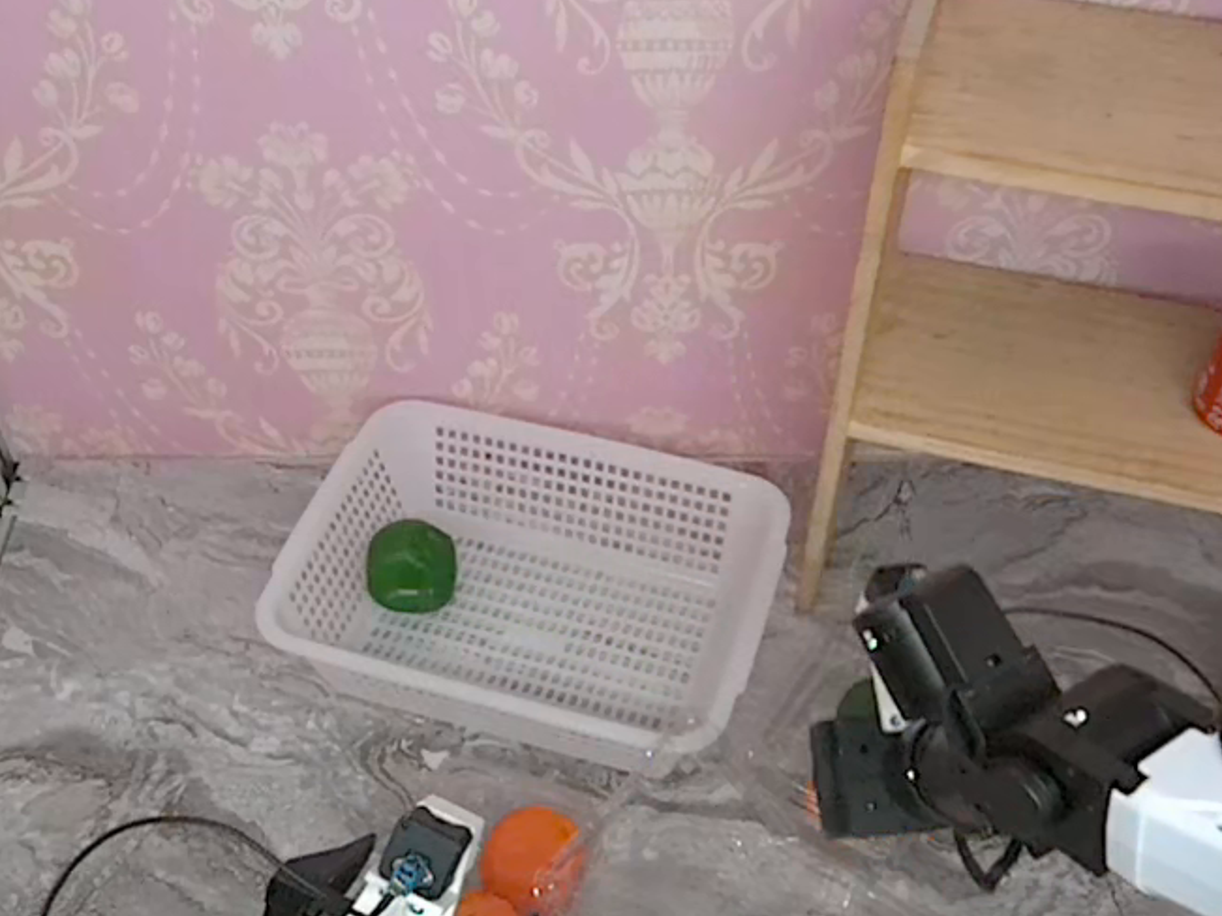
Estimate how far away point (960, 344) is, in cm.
101.7
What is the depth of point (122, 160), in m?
1.03
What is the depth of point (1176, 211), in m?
0.78
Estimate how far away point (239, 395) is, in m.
1.20
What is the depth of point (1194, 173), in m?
0.78
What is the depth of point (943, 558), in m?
1.18
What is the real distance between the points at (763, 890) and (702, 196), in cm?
51.5
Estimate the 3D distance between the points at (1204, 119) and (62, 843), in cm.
88.6
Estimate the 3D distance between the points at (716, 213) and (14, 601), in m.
0.64
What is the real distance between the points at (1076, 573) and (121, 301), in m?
0.81
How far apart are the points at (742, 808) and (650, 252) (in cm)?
43.5
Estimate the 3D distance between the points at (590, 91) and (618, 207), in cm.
10.1
